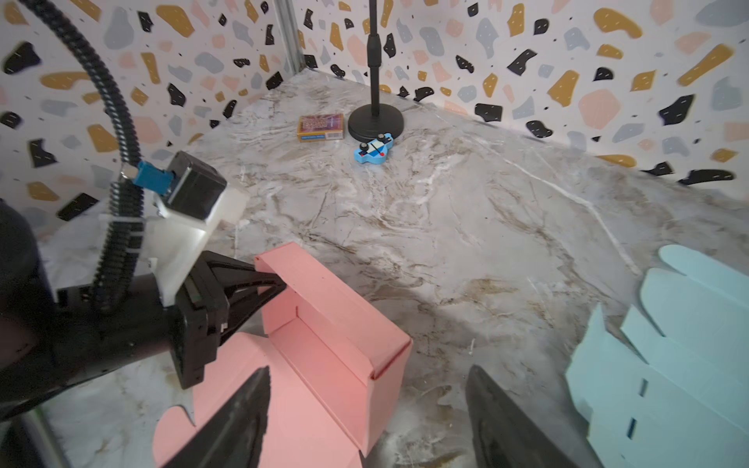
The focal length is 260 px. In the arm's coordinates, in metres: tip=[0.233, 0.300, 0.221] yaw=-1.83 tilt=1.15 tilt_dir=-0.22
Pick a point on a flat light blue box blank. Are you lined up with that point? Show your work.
Flat light blue box blank: at (669, 352)
Where the gripper would land if lowered vertically: (381, 422)
Error right in the image ≈ 0.305 m
Error up in the image ≈ 0.057 m
Image right, in the arm's axes = (cos(yaw), sin(yaw)) = (cos(-1.83), sin(-1.83)) = (-0.256, -0.967)
Image up, in the arm's axes = (-sin(yaw), cos(yaw)) = (0.967, -0.256)
Move = error right × image right + error up × image up = 0.305 × (-0.256, -0.967) + 0.057 × (0.967, -0.256) = (-0.023, -0.310) m
New position = tip + move = (0.233, 0.300) + (-0.023, -0.310) = (0.210, -0.010) m
Length of the move = √((-0.023)² + (-0.310)²) = 0.311 m
Lined up (within 0.02 m)? 0.311 ≥ 0.02, so no
